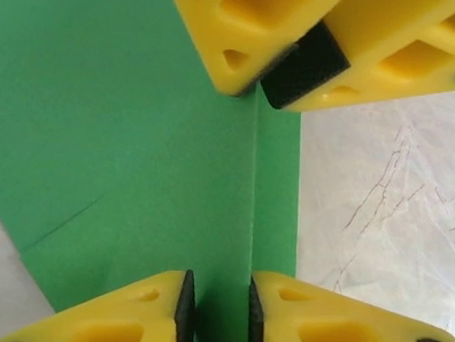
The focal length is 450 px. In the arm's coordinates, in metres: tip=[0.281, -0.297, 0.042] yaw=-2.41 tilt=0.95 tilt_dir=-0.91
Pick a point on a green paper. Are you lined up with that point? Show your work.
Green paper: at (84, 77)
Spot straight below the gripper: (212, 304)
Gap right in the image ≈ -0.039 m
Gap up in the image ≈ 0.066 m
Image right, in the arm's axes = (cos(yaw), sin(yaw)) = (cos(-2.41), sin(-2.41)) = (-0.744, -0.668)
Image up, in the arm's axes = (-sin(yaw), cos(yaw)) = (0.668, -0.744)
Move = gap right * image right + gap up * image up = -0.039 * (-0.744, -0.668) + 0.066 * (0.668, -0.744) = (0.073, -0.023) m
Target = tip + move = (0.281, -0.297) + (0.073, -0.023) = (0.354, -0.320) m
Distance to move = sqrt(0.073^2 + (-0.023)^2) = 0.077 m
Lined up (within 0.02 m)? 0.077 >= 0.02, so no
